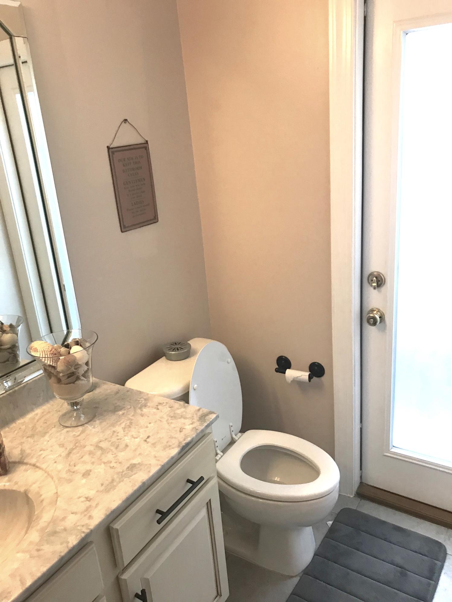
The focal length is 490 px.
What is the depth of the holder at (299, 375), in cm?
206.5
